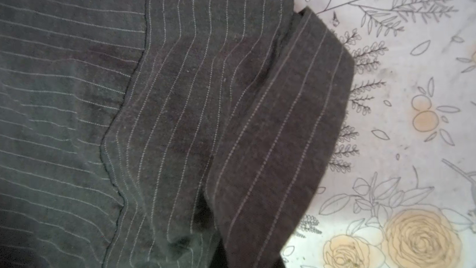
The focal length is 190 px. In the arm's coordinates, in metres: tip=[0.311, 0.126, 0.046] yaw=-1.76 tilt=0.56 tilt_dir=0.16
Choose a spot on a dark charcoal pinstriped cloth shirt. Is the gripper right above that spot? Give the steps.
Dark charcoal pinstriped cloth shirt: pixel (161, 93)
Spot straight below the gripper: (255, 202)
Offset right in the picture ≈ -0.056 m
Offset up in the picture ≈ 0.066 m
Picture right, in the arm's axes = (cos(yaw), sin(yaw)) = (cos(-1.76), sin(-1.76)) = (-0.188, -0.982)
Picture up, in the arm's axes = (-sin(yaw), cos(yaw)) = (0.982, -0.188)
Move = offset right · picture right + offset up · picture up = -0.056 · (-0.188, -0.982) + 0.066 · (0.982, -0.188) = (0.075, 0.043) m
New position = tip + move = (0.311, 0.126) + (0.075, 0.043) = (0.386, 0.169) m
Distance to move = √(0.075² + 0.043²) = 0.086 m
Lined up (within 0.02 m)? 0.086 ≥ 0.02, so no
